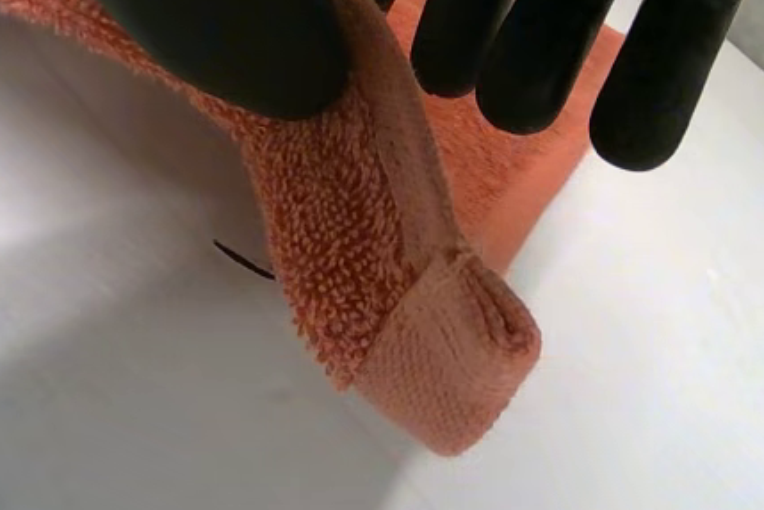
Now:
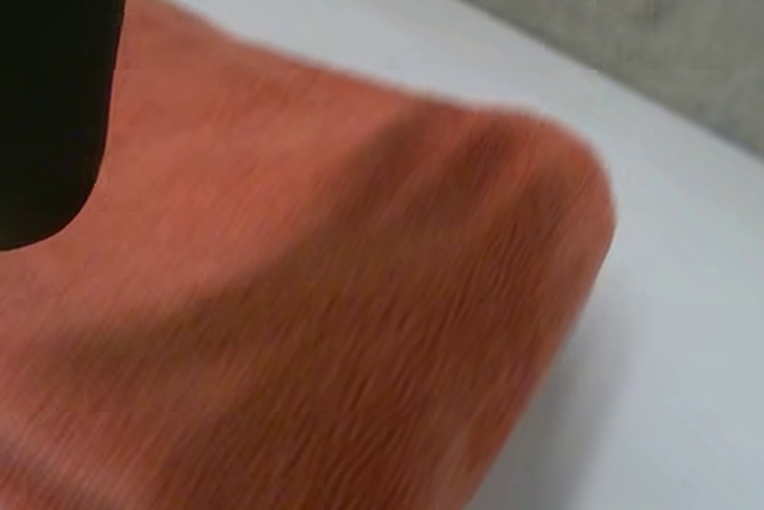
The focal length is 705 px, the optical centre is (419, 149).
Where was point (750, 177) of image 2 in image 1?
[746, 82]
